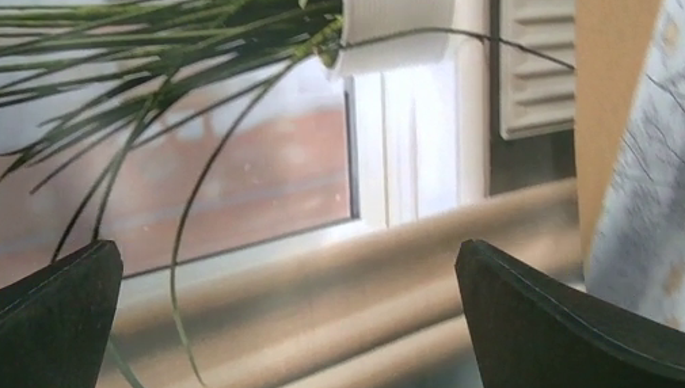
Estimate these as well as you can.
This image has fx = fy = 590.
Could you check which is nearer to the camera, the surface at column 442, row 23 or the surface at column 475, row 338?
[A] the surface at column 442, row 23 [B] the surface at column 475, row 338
[B] the surface at column 475, row 338
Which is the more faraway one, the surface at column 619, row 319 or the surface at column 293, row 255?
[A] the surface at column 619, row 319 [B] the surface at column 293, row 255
[B] the surface at column 293, row 255
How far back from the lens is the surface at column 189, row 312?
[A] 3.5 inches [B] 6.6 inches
[B] 6.6 inches
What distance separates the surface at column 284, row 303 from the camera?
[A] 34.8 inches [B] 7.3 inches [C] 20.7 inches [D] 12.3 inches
[B] 7.3 inches
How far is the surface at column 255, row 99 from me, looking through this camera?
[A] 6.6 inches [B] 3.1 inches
[A] 6.6 inches
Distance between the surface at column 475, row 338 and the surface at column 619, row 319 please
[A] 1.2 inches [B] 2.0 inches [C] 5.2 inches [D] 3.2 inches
[B] 2.0 inches
